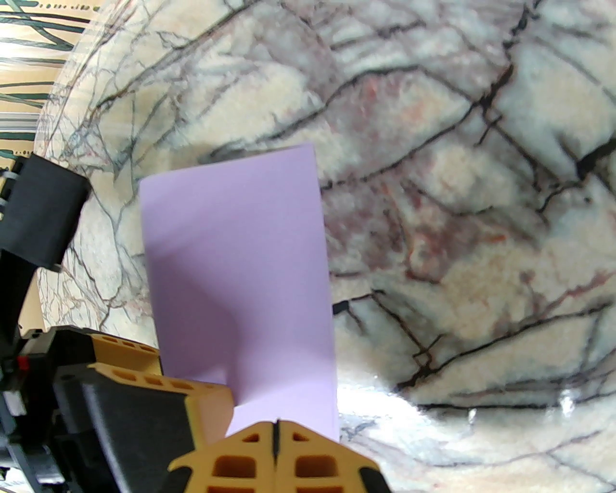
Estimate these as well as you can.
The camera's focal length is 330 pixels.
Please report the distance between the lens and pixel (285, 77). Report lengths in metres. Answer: 0.119 m
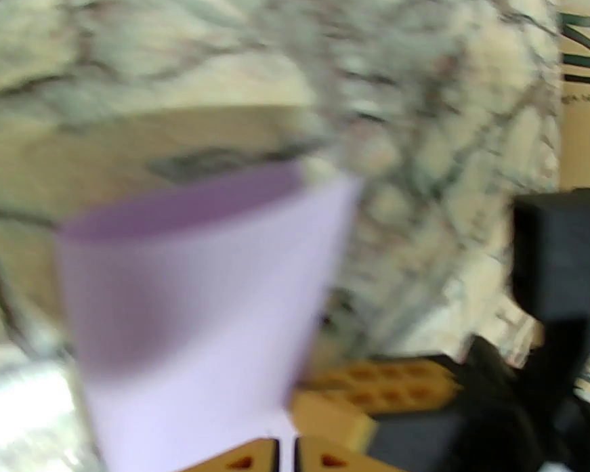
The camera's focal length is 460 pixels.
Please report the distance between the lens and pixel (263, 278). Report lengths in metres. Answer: 0.152 m
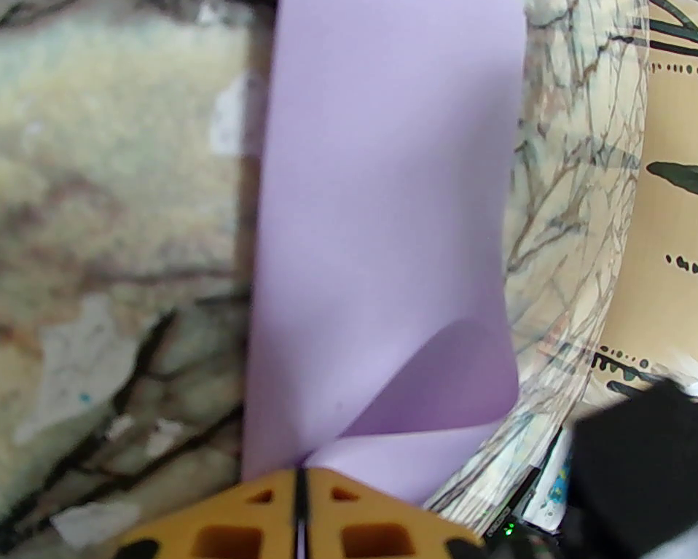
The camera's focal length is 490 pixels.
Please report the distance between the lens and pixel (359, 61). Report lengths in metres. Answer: 0.074 m
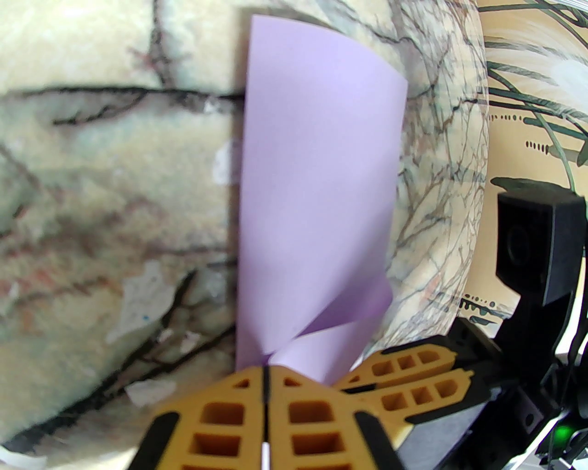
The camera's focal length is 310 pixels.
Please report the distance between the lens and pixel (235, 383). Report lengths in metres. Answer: 0.077 m
